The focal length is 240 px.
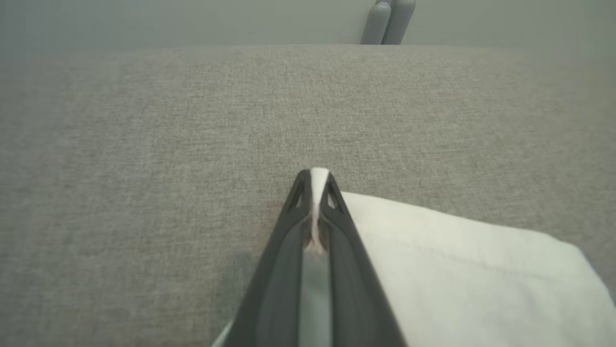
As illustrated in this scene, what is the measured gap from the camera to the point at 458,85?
5.50 inches

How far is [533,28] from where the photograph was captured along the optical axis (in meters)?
0.53

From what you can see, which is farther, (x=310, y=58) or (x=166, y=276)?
(x=310, y=58)

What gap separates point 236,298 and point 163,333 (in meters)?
0.02

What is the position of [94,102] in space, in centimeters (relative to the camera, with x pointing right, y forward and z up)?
(-10.6, 11.3, 3.1)

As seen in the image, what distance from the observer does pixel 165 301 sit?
0.243ft

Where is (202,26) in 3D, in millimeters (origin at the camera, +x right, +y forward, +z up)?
(-168, 372, 224)

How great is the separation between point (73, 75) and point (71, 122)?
40mm

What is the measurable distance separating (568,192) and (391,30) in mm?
454

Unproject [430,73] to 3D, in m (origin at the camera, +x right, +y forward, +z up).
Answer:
(0.076, 0.144, 0.057)

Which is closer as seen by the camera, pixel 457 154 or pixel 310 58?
pixel 457 154

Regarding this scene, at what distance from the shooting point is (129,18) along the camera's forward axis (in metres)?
0.34

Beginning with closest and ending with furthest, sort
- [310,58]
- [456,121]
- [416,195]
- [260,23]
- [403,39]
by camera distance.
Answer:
[416,195] < [456,121] < [310,58] < [260,23] < [403,39]

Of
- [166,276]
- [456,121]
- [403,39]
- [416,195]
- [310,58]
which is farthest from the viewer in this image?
[403,39]

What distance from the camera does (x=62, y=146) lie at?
9.8 cm

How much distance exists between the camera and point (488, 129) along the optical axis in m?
0.12

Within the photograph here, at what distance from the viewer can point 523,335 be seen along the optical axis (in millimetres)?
74

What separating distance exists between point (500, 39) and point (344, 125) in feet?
2.21

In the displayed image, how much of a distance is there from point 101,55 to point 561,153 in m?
0.27

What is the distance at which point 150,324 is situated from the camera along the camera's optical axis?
71 millimetres

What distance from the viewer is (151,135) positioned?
10.4cm

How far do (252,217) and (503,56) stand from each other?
20.6cm

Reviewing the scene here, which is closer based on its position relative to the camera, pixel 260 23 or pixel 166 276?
pixel 166 276
